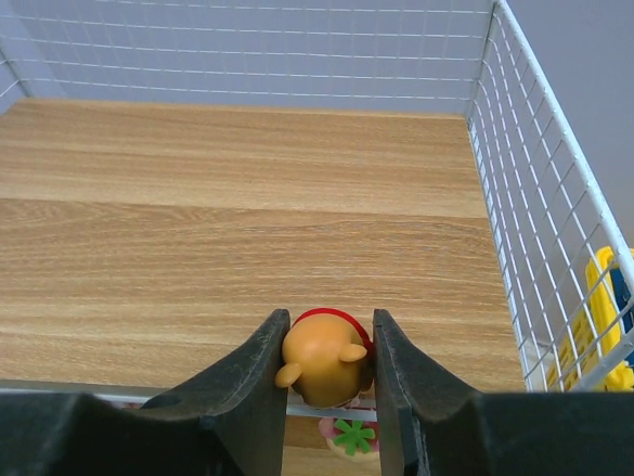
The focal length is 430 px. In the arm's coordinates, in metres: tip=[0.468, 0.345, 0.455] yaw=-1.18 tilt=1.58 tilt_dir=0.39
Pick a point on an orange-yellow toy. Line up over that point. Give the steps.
Orange-yellow toy: at (326, 347)
Spot straight below the gripper: (333, 348)
Offset right in the image ≈ 0.000 m
Offset up in the image ≈ -0.029 m
Image right, in the arm's axes = (cos(yaw), sin(yaw)) = (cos(-1.18), sin(-1.18)) = (0.381, -0.925)
Image up, in the arm's axes = (-sin(yaw), cos(yaw)) = (0.925, 0.381)
Move = offset right * image right + offset up * image up = 0.000 * (0.381, -0.925) + (-0.029) * (0.925, 0.381) = (-0.027, -0.011) m
New position = tip + move = (0.468, 0.345) + (-0.027, -0.011) = (0.441, 0.334) m
Distance to move = sqrt((-0.027)^2 + (-0.011)^2) = 0.029 m
Lined up already (within 0.02 m)? 0.029 >= 0.02, so no
